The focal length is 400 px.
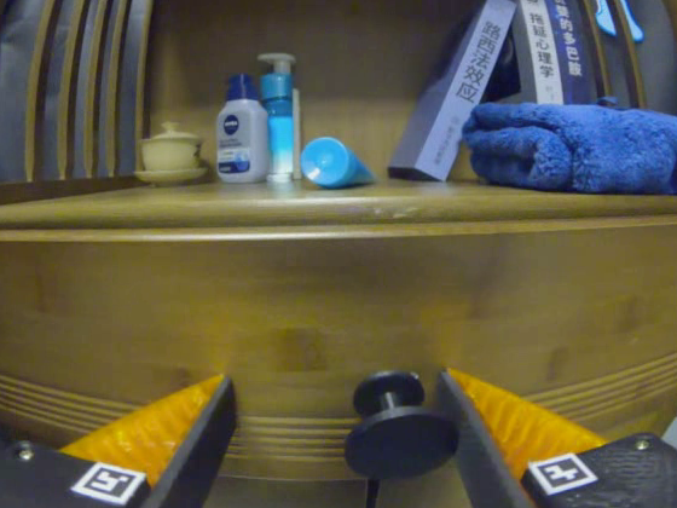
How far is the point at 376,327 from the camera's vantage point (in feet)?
0.475

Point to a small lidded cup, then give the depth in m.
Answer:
[171, 149], 0.385 m

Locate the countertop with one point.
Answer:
(325, 203)

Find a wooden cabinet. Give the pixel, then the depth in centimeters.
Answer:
(35, 315), 13.8 centimeters

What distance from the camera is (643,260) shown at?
14.8 centimetres

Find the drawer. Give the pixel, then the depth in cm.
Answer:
(325, 315), 14.3 cm

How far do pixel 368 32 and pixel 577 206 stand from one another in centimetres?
44.0

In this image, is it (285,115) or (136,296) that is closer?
(136,296)

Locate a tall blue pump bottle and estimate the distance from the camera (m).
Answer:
(278, 117), 0.411 m

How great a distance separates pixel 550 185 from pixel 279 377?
0.572 feet

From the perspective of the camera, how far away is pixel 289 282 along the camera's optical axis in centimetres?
13.9

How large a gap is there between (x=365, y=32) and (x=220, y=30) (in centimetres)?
19.9

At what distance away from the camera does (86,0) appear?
25.1 cm

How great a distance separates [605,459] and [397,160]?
422 mm

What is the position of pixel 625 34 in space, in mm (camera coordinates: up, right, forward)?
(228, 269, 236)

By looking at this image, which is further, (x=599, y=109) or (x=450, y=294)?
(x=599, y=109)

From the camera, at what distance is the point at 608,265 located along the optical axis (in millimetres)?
147

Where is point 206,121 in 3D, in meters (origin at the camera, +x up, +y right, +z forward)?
(0.196, -0.173, 0.469)

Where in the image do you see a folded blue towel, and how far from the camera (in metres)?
(597, 148), 0.163 metres

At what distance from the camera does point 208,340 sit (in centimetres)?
14.3

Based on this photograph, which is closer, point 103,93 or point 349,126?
point 103,93

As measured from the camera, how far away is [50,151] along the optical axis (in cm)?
26.9

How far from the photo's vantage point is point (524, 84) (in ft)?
1.126
